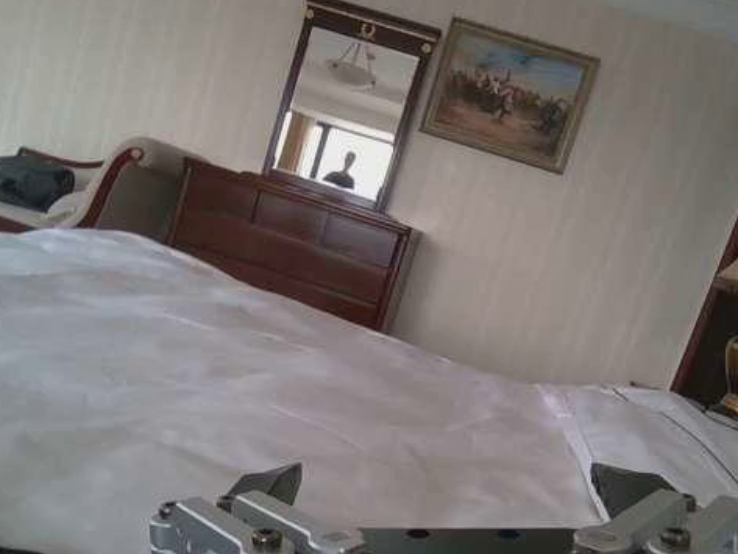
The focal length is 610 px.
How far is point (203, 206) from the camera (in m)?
2.966
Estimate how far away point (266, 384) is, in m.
0.751
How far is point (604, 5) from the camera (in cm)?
311.9
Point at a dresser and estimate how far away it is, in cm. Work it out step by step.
Position in the image: (292, 244)
Edges: (178, 205), (401, 279)
Size in pixels = √((401 − 178)² + (279 − 205)²) = 235 px
Real size ≈ 115.7 cm
Depth = focal length × real size / size in pixels = 610 × 115.7 / 235 = 300.3 cm
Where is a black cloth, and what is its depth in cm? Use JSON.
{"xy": [25, 181], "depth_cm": 297.9}
